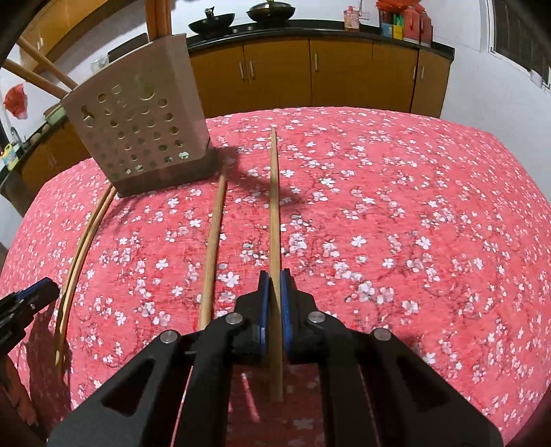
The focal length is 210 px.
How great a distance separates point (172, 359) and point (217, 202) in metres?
0.138

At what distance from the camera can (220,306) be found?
0.399ft

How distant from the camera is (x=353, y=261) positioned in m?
0.133

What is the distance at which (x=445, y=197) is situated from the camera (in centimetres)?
16.0

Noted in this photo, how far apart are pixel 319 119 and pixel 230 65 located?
1068mm

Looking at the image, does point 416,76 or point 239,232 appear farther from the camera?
point 416,76

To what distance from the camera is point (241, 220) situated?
0.164 metres

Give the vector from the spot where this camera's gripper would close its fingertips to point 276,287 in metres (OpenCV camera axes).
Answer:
(0.000, 0.002, -0.006)

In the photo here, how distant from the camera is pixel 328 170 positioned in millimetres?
194

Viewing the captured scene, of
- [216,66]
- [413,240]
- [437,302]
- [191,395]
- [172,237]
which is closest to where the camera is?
[191,395]

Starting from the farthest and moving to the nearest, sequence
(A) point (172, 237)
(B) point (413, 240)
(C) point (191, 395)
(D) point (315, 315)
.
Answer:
1. (A) point (172, 237)
2. (B) point (413, 240)
3. (D) point (315, 315)
4. (C) point (191, 395)

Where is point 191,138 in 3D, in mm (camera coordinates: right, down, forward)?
(-74, -75, 168)

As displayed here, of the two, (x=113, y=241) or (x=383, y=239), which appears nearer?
(x=383, y=239)

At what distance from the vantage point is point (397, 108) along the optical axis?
1.206 metres

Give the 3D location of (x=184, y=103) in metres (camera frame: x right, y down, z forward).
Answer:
(-0.073, -0.097, 0.140)

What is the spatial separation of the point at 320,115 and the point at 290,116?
0.044m

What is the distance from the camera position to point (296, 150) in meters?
0.219

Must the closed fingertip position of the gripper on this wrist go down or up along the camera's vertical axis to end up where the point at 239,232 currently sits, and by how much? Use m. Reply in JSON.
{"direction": "up", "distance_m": 0.030}

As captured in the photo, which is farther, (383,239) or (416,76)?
(416,76)

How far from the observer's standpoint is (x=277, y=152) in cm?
21.9

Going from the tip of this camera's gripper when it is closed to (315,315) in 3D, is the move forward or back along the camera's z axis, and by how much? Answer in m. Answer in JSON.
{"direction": "back", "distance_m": 0.055}

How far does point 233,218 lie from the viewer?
16.6cm

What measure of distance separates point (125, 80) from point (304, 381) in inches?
9.37

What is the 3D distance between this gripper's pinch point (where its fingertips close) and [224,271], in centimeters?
3.6

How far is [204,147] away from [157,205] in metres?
0.073

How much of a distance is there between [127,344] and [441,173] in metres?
0.337

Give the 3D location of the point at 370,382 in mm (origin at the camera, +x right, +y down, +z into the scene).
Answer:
(32, 53, 51)
